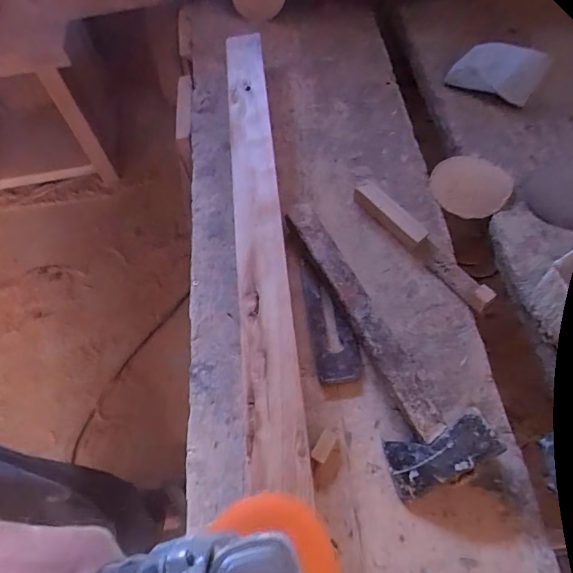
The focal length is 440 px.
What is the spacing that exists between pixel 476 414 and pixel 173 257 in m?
1.152

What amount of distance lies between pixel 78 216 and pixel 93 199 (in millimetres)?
86

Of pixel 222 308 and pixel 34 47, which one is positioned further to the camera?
pixel 34 47

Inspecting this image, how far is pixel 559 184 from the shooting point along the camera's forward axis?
520 mm

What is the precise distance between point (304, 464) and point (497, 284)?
3.321ft

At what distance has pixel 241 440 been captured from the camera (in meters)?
0.420

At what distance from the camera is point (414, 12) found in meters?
0.734

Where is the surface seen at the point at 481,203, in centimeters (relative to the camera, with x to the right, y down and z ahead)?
(23.1, -9.9, 52.1)

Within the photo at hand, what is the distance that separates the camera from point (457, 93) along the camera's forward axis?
0.613 metres

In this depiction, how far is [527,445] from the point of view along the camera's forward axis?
100.5 centimetres

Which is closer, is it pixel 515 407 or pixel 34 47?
pixel 515 407

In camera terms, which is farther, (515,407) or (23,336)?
(23,336)

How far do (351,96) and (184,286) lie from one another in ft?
2.685

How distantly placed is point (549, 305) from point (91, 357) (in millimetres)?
1150

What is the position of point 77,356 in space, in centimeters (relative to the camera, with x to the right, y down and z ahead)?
(-58.7, 19.7, 123.2)

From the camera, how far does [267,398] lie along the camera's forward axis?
379 millimetres

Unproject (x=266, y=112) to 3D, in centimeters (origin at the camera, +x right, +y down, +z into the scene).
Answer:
(-2.7, -23.1, 58.4)

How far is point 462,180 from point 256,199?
0.255m

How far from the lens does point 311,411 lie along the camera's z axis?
42.4 centimetres

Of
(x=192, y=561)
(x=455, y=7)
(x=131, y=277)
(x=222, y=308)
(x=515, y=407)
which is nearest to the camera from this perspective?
(x=192, y=561)

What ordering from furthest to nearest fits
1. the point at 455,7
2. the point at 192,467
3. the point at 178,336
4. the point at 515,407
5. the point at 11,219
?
the point at 11,219, the point at 178,336, the point at 515,407, the point at 455,7, the point at 192,467

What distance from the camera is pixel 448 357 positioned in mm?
443

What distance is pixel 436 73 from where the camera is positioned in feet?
2.083
